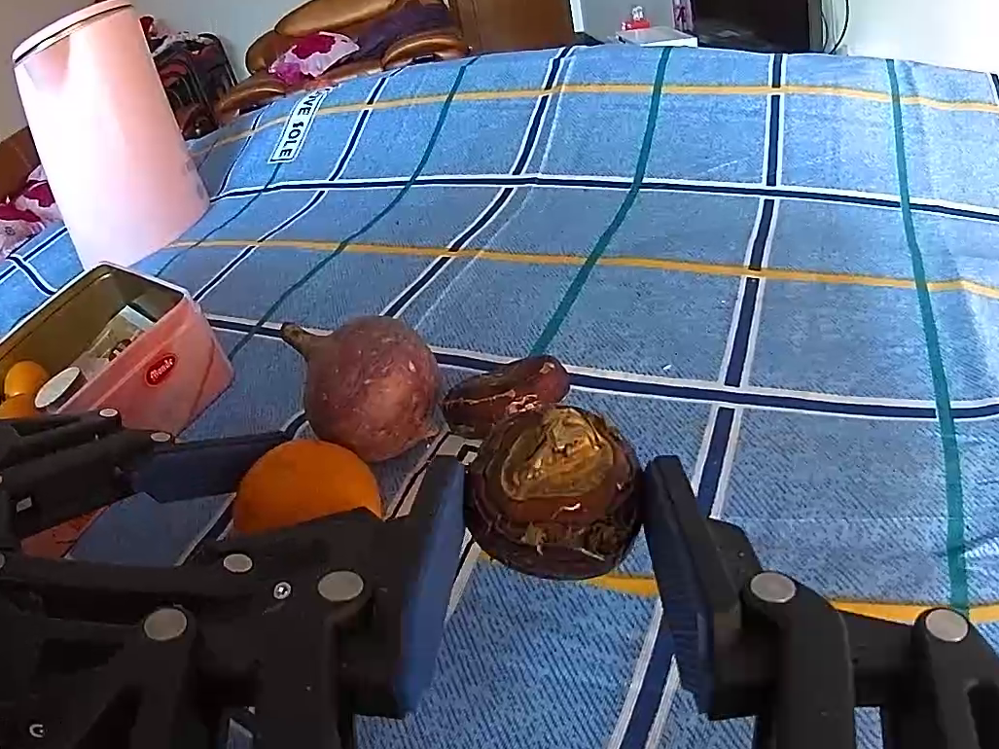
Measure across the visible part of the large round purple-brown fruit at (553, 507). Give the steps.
Actual size ≈ 3.4 cm
Opposite edges: (553, 408), (553, 577)
Size in pixels = 577 − 408 = 169 px
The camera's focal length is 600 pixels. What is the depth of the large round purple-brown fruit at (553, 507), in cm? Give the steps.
Depth = focal length × actual size / size in pixels = 600 × 3.4 / 169 = 12.1 cm
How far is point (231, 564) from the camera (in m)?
0.11
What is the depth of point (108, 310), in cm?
31.1
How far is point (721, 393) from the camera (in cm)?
20.3
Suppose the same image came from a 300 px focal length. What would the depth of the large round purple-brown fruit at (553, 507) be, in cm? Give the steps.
Depth = focal length × actual size / size in pixels = 300 × 3.4 / 169 = 6.0 cm
